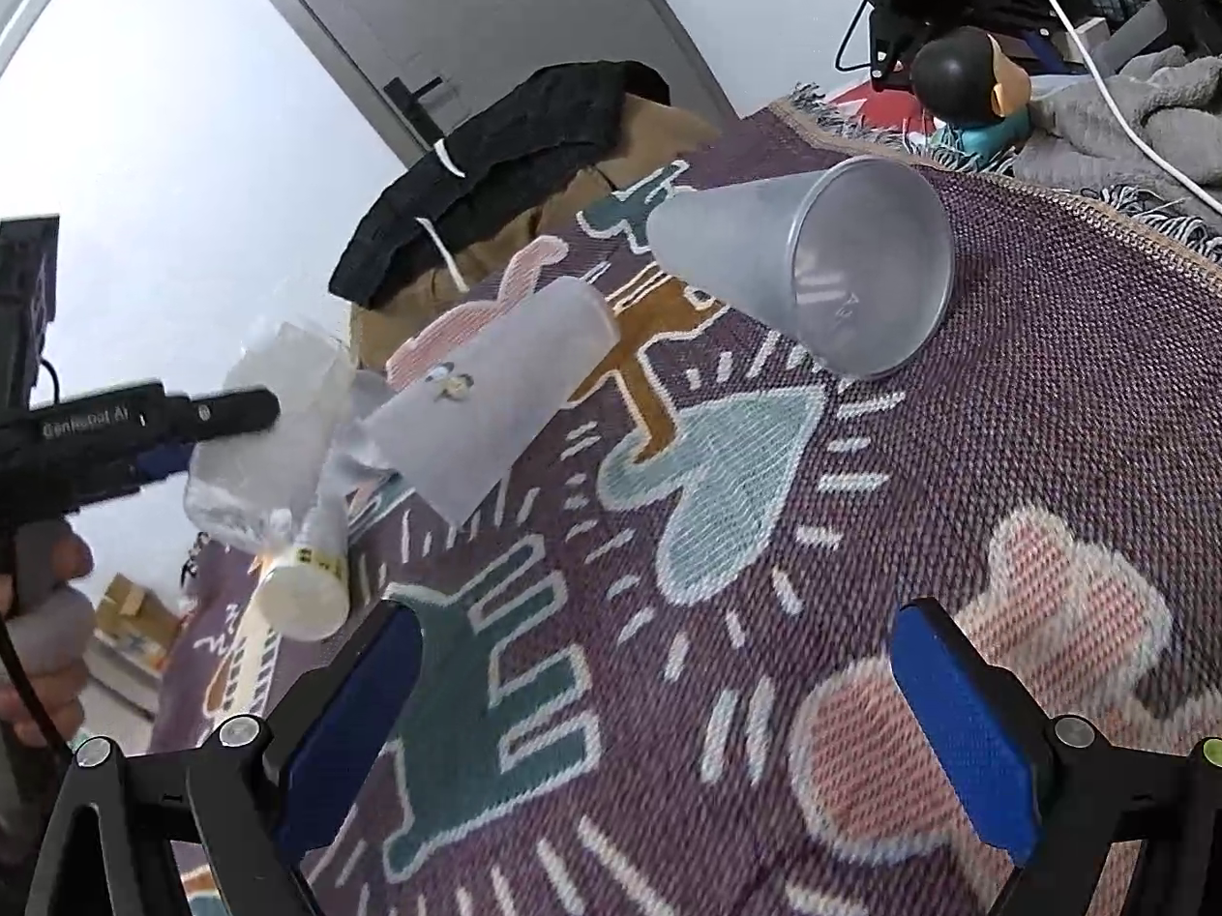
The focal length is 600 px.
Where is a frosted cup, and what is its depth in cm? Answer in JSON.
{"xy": [463, 422], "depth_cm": 29.3}
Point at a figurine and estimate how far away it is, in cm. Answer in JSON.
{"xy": [969, 85], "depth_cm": 23.9}
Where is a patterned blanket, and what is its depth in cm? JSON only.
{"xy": [657, 788], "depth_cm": 16.4}
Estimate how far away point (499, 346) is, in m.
0.314
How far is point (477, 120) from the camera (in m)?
0.659
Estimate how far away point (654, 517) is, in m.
0.249
